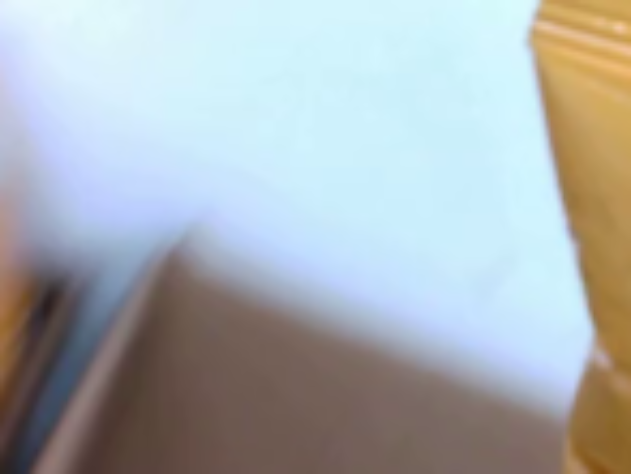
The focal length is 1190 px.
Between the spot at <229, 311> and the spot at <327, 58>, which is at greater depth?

spot at <229, 311>

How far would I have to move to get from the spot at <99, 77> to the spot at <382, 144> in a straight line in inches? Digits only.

3.9

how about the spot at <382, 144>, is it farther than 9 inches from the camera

yes

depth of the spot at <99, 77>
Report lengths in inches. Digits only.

16.2

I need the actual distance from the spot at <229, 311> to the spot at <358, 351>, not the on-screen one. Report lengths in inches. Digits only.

2.1

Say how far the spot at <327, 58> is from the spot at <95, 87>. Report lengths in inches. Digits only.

3.3

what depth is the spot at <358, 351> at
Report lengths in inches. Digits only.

18.3

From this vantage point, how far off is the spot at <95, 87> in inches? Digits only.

16.3

